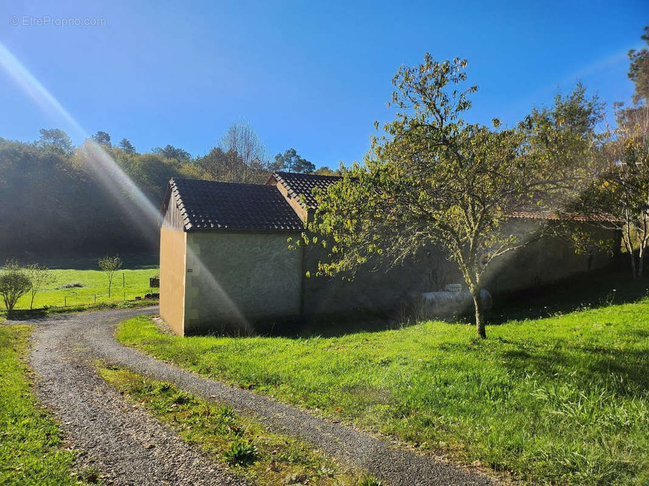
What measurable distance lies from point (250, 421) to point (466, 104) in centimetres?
706

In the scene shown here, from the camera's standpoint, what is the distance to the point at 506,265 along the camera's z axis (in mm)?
17531

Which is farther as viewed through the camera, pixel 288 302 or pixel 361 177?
pixel 288 302

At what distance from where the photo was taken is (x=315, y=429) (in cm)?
499

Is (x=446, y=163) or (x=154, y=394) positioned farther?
(x=446, y=163)

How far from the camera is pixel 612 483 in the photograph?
3.46 metres

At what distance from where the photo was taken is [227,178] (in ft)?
127

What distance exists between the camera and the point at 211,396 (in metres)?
6.36

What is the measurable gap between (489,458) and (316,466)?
193 centimetres

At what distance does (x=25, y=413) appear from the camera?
565 centimetres

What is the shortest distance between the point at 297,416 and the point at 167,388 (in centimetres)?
281

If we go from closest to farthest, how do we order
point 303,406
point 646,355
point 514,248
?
point 303,406 < point 646,355 < point 514,248

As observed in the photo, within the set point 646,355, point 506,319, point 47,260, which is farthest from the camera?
point 47,260

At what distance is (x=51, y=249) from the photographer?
45562 mm

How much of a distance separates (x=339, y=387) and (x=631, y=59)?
90.3ft

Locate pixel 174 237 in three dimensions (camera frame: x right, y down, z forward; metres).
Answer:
(-5.95, -0.21, 14.36)

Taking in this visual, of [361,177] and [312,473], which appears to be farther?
[361,177]

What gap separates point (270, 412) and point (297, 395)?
0.65m

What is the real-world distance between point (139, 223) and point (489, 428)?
56322mm

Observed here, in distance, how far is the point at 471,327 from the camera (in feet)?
34.3

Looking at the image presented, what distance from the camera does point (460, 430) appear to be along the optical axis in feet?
15.1

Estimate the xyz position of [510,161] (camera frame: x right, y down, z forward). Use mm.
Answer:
(4045, -1784, 7867)

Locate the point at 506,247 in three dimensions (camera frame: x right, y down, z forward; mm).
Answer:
(8560, 215, 16984)
